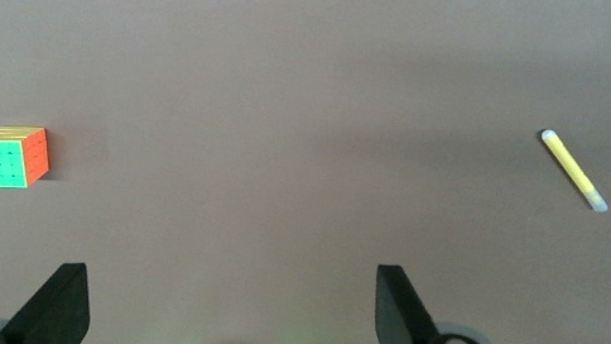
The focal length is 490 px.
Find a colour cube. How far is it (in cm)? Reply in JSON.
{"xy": [11, 154], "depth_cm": 57.9}
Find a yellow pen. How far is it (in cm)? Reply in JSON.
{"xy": [551, 137], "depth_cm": 59.2}
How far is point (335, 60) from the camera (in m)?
0.589
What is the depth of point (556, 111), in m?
0.593
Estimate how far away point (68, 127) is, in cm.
62.7
